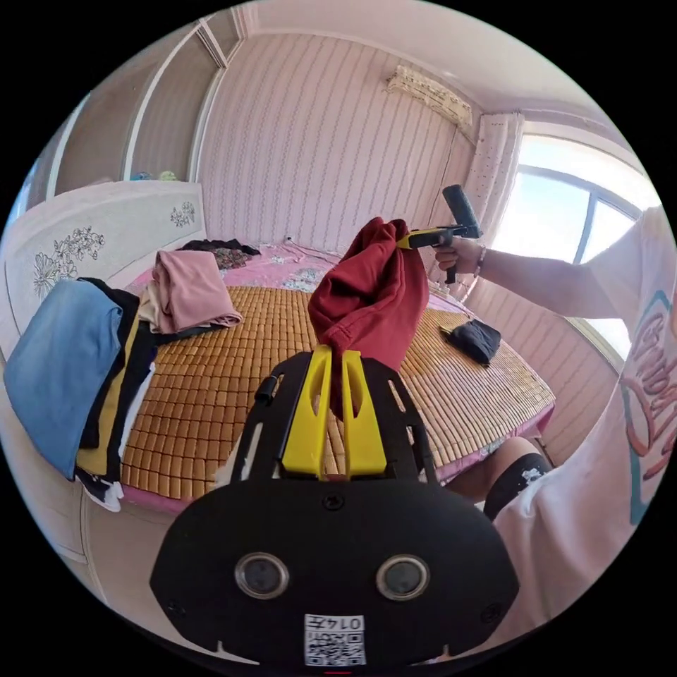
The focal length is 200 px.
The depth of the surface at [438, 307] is 119.1 cm.
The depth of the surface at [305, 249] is 162.8 cm.
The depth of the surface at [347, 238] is 182.2 cm.
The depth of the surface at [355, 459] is 6.3 cm.
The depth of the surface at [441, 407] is 50.6 cm.
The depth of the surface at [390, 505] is 4.4 cm.
